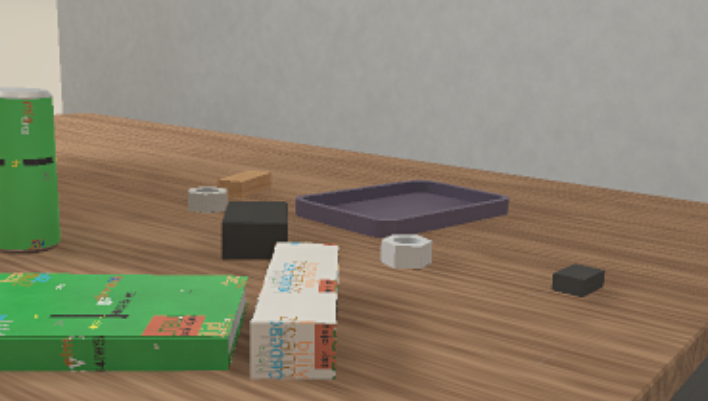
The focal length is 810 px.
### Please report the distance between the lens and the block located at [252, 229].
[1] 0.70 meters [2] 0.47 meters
1

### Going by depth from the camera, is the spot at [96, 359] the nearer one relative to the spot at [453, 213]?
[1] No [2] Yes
2

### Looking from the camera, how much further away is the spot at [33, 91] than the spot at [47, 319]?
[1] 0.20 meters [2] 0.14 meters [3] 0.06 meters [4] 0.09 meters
1

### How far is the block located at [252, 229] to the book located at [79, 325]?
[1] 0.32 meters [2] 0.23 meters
2

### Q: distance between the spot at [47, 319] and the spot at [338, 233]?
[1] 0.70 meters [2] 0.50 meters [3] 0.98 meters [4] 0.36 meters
4

